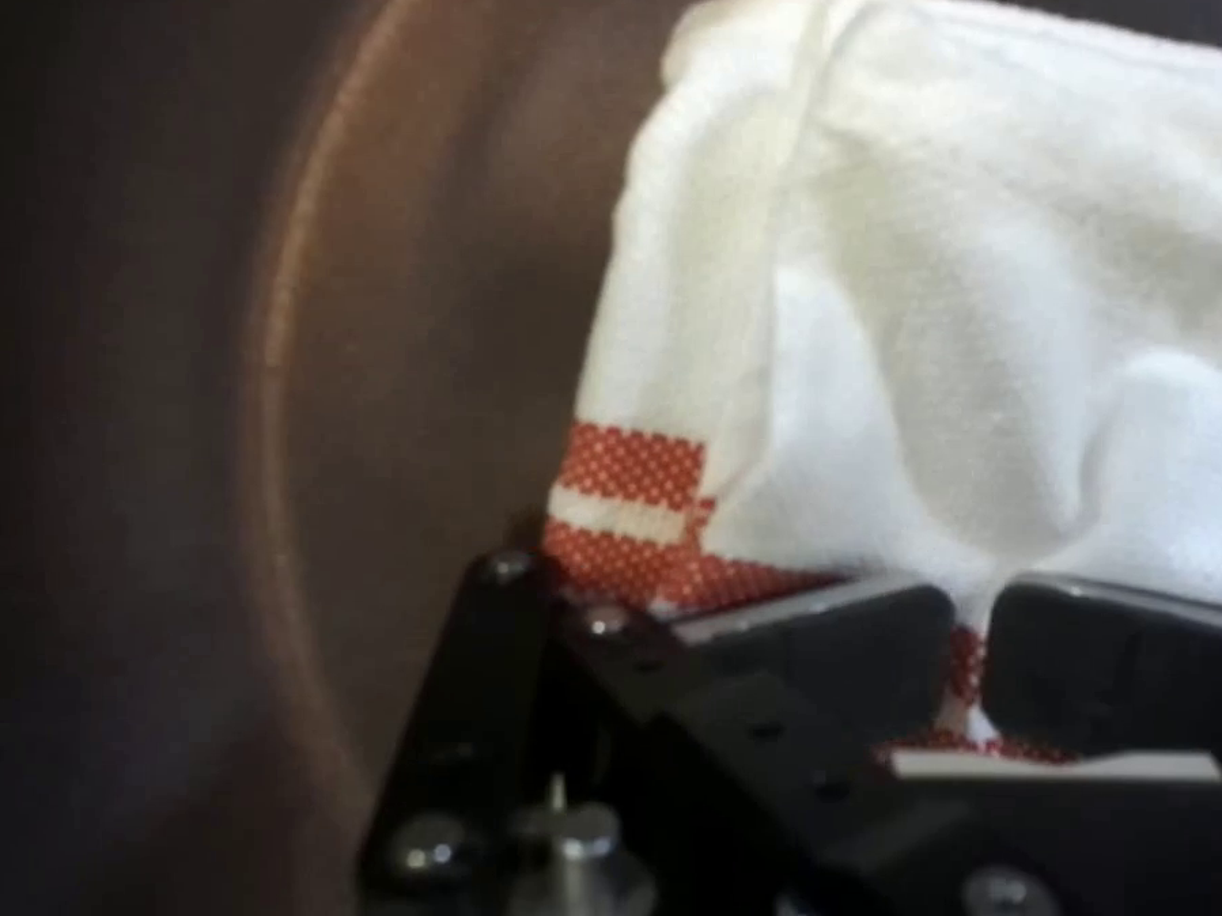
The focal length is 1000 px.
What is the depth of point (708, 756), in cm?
8.7
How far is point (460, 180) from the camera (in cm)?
14.6
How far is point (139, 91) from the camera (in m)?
0.131
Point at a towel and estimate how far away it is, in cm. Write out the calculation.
Position in the image: (1086, 276)
Edges: (1075, 573), (1103, 28)
Apparent span = √((1103 − 1075)² + (573 − 28)²) = 546 px
Actual span ≈ 7.1 cm
Distance = focal length × actual span / apparent span = 1000 × 7.1 / 546 = 13.0 cm
